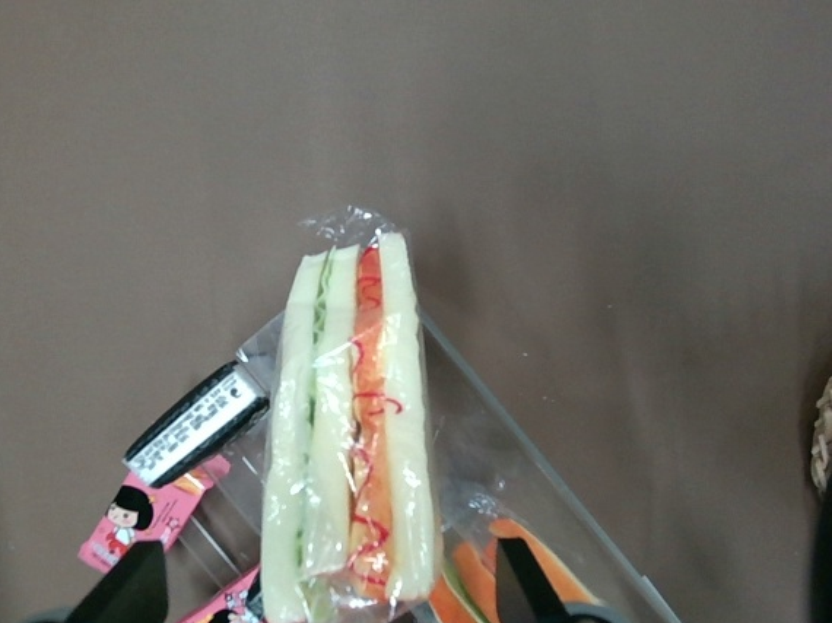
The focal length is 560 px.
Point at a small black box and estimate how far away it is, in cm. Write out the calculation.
Pixel: (197, 423)
Endpoints: (137, 475), (257, 380)
Size in the image = sqrt((257 - 137)**2 + (475 - 380)**2) = 153 px
Actual size ~ 7.7 cm
Distance from the camera = focal length * actual size / size in the image = 560 * 7.7 / 153 = 28.2 cm
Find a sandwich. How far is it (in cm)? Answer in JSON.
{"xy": [351, 438], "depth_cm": 17.7}
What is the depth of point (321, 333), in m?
0.204
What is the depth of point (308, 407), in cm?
18.6
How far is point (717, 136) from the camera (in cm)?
36.1
